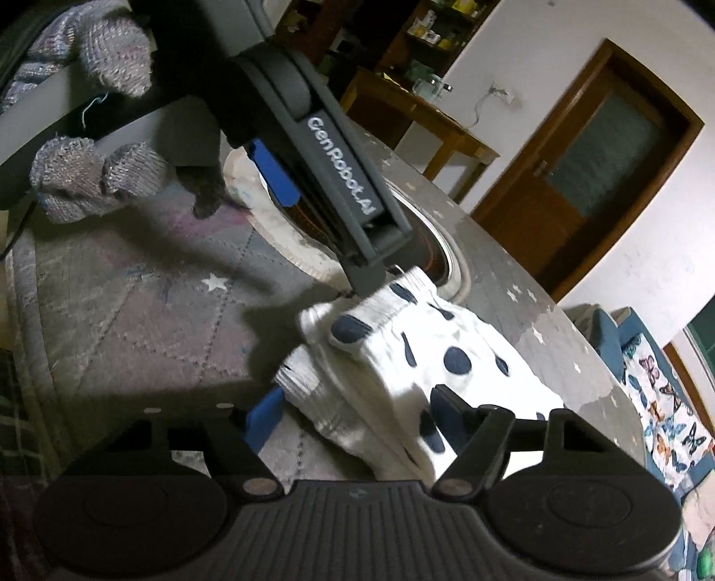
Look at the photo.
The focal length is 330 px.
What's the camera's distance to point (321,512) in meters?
0.050 meters
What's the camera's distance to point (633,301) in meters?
1.577 meters
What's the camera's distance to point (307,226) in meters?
0.287 meters
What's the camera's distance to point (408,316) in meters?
0.182 meters
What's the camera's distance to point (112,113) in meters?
0.079 meters
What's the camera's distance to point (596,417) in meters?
0.345 meters
